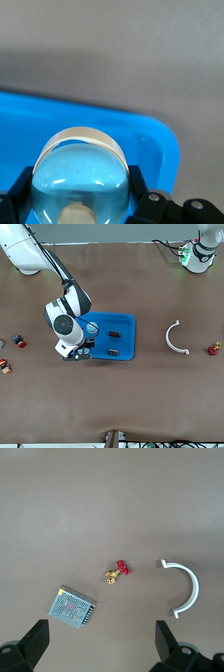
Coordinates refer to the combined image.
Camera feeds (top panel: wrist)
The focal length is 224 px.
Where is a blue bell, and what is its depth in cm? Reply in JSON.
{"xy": [80, 182], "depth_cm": 10.8}
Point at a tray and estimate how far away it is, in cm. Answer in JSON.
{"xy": [164, 151], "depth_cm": 18.0}
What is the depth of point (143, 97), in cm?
20.6
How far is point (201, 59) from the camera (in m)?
0.198
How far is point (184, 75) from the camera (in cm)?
20.1
